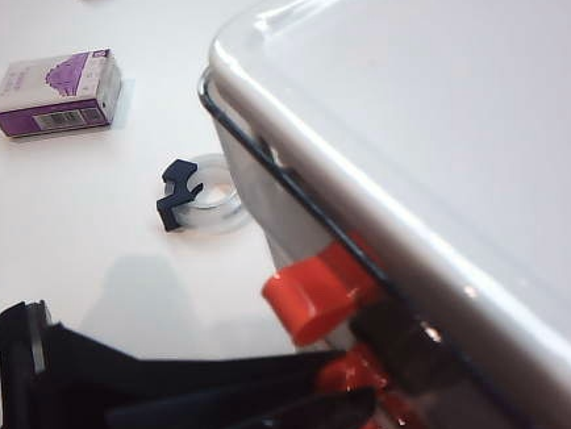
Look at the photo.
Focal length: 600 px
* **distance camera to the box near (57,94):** 38cm
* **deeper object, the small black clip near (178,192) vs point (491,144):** The small black clip near (178,192)
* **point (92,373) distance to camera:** 15cm
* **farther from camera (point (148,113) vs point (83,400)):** Point (148,113)
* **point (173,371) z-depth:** 16cm
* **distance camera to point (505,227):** 10cm
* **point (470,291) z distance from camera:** 10cm
